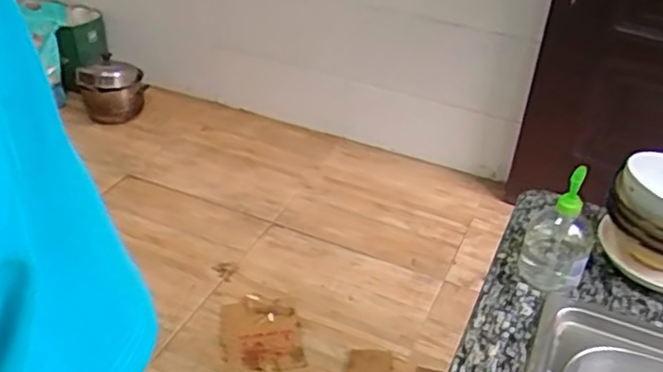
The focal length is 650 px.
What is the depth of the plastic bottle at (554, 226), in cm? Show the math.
Endpoints: (584, 165), (541, 290)
Actual size: about 17.9 cm
Size in the image = sqrt((584 - 541)^2 + (290 - 165)^2) = 132 px
Depth = focal length * actual size / size in the image = 650 * 17.9 / 132 = 88.1 cm
